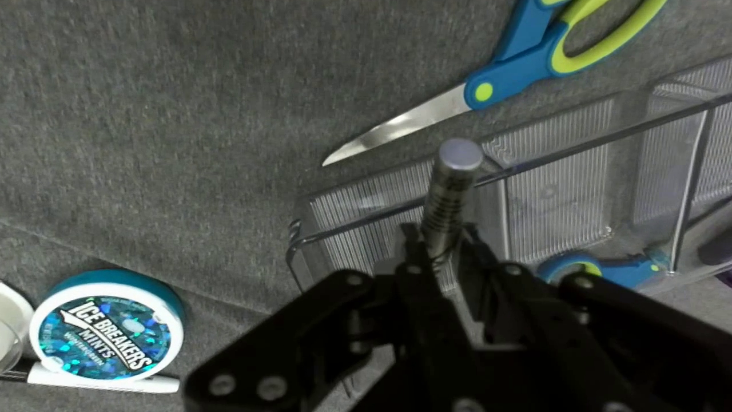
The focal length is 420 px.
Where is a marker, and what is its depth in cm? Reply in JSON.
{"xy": [449, 197], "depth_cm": 15.0}
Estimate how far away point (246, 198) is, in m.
0.234
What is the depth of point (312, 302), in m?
0.110
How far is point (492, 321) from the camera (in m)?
0.134
